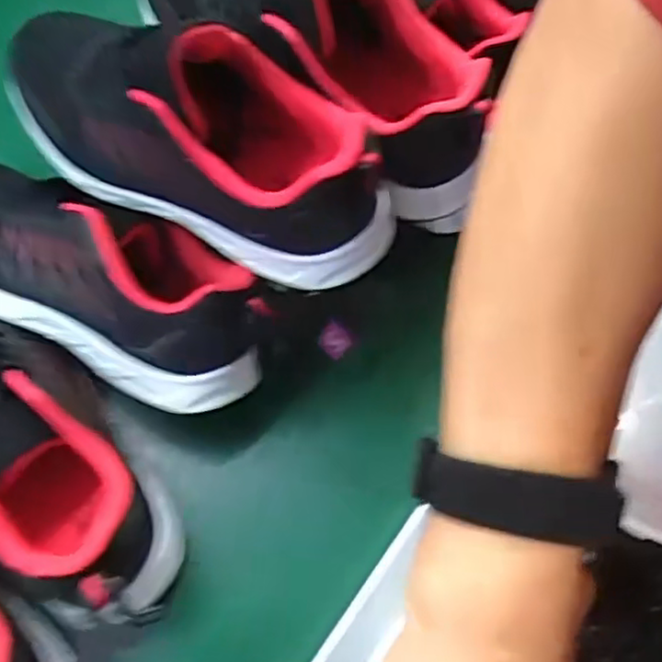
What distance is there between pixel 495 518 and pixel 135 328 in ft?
0.818

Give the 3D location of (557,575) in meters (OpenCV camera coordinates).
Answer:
(0.068, 0.073, 0.208)

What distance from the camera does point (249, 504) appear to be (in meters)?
0.450

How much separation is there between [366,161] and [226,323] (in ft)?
0.435

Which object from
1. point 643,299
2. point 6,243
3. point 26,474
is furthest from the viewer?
point 6,243

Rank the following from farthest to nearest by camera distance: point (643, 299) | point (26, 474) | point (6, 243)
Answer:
point (6, 243) > point (26, 474) > point (643, 299)

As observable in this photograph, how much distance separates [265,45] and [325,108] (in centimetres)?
4.6

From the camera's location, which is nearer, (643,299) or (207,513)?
(643,299)

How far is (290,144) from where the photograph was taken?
0.398m

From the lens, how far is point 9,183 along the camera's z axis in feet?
1.499

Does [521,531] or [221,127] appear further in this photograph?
[221,127]

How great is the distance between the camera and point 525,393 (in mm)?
212

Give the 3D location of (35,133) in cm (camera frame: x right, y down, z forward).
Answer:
(-18.0, -12.0, 42.3)

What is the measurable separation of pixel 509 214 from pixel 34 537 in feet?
1.042

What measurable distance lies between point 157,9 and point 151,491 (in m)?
0.304

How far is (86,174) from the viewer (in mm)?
420

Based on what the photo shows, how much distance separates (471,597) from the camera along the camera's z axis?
0.216 metres

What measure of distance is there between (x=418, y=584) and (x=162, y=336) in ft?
0.718

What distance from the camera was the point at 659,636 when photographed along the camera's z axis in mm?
274

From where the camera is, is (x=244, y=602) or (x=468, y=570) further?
(x=244, y=602)

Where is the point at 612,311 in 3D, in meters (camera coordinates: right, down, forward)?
(0.083, -0.006, 0.206)

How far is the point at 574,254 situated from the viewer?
0.200 metres

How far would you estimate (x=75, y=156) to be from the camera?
0.416 metres
